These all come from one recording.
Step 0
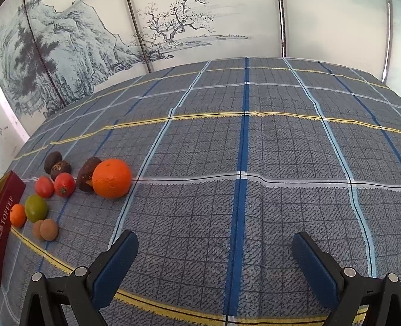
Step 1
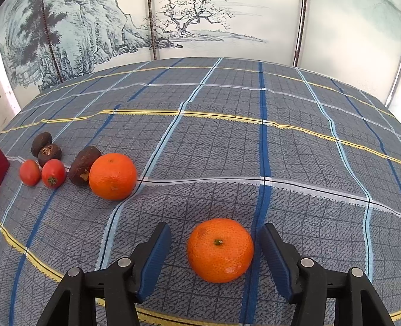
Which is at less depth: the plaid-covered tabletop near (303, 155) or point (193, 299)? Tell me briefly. Point (193, 299) sits closer.
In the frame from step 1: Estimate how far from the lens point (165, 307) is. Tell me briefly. Point (165, 307) sits about 8.6 cm away.
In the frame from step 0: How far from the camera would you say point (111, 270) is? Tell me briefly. Close to 6.7 cm.
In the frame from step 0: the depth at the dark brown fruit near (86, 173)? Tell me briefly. It's roughly 16.9 cm from the lens.
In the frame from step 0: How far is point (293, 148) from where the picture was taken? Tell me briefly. Roughly 16.6 cm from the viewpoint.
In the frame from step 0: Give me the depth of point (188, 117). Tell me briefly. 24.7 cm or so.
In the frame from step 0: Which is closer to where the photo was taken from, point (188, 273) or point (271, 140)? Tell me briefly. The closer one is point (188, 273).
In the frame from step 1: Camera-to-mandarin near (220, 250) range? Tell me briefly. Maybe 8.8 cm.
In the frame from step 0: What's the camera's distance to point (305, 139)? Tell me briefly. Point (305, 139) sits about 17.2 cm away.
